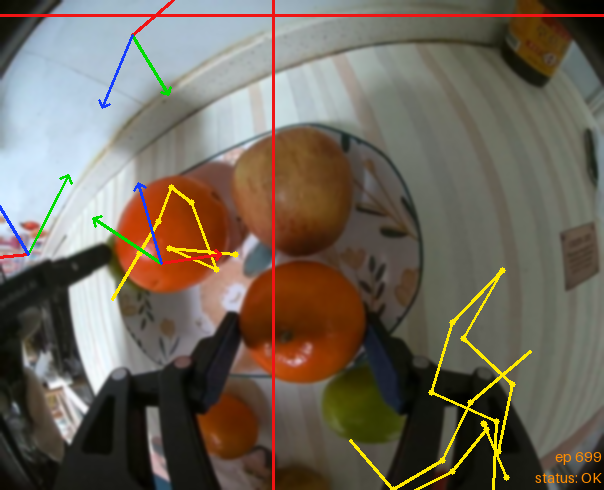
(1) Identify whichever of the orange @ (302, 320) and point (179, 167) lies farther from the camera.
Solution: Point (179, 167)
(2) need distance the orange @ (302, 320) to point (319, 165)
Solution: About 2.5 inches
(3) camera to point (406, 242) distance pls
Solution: About 4.5 inches
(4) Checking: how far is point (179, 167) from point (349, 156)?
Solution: About 6.5 inches
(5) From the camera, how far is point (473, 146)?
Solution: About 4.7 inches
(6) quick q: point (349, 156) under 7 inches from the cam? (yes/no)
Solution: Yes
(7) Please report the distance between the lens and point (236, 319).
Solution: About 4.1 inches
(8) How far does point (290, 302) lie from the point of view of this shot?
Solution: About 3.7 inches
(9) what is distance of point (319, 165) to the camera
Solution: About 3.6 inches
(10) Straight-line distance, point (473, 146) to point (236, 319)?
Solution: About 7.4 inches
